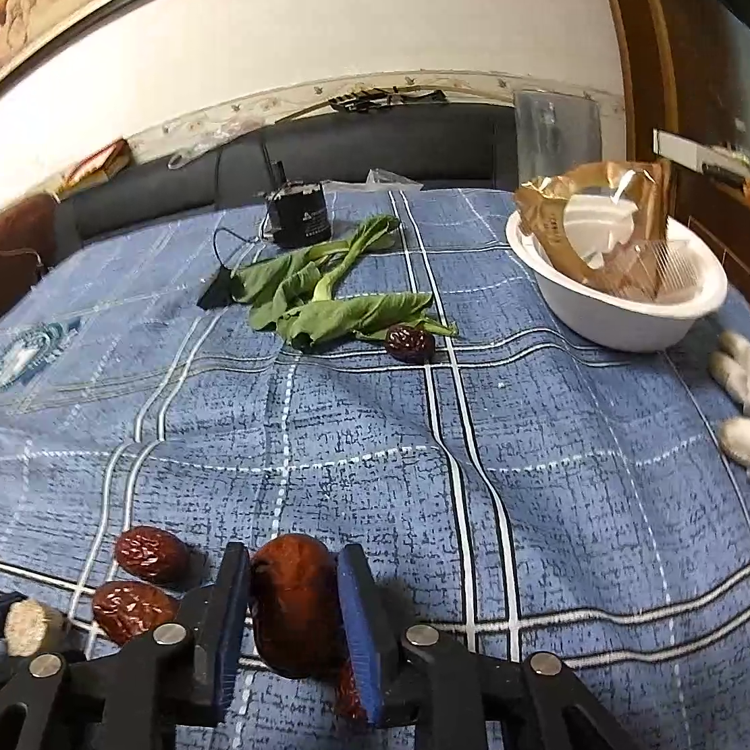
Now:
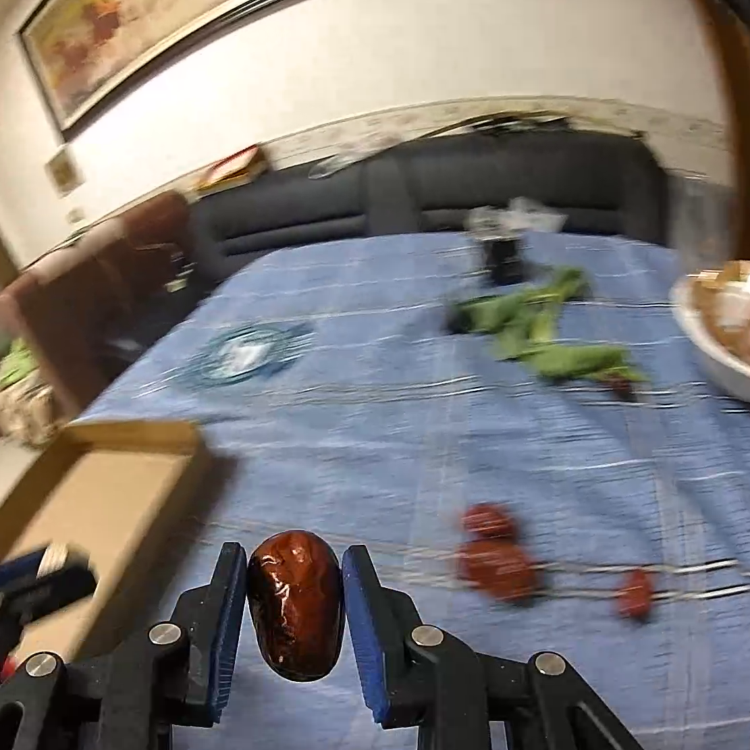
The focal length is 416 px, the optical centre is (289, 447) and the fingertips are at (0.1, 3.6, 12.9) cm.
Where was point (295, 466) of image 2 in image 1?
[7, 482]
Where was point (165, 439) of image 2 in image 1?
out of view
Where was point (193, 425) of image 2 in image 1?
out of view
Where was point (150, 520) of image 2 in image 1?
out of view
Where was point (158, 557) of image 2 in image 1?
out of view
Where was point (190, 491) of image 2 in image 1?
out of view
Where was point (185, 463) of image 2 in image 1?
out of view
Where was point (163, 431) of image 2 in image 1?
out of view
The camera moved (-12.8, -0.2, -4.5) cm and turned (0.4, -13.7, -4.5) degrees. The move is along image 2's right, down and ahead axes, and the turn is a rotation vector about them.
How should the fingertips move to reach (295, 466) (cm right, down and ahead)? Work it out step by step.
Same point in image 1: (7, 482)
Lens distortion: too large to triangulate
Estimated depth: about 30.0 cm
Right of the camera = (x - centre x) * depth / focal length = (295 - 289) * 30.0 / 416 = 0.4 cm
Down from the camera = (y - centre y) * depth / focal length = (466 - 447) * 30.0 / 416 = 1.4 cm
Offset = (right, down, depth) - fingertips = (0.4, 1.4, 30.0) - (0.1, 3.6, 12.9) = (0.3, -2.2, 17.1) cm
If I closed now, would that point be between the fingertips? no
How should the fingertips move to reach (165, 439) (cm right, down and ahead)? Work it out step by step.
Same point in image 1: out of view, so can't triangulate
Estimated depth: about 34.5 cm
Right of the camera: about -10.7 cm
Down from the camera: about -0.7 cm
Offset = (right, down, depth) - fingertips = (-10.7, -0.7, 34.5) - (0.1, 3.6, 12.9) = (-10.8, -4.3, 21.6) cm
If I closed now, would that point be between the fingertips? no
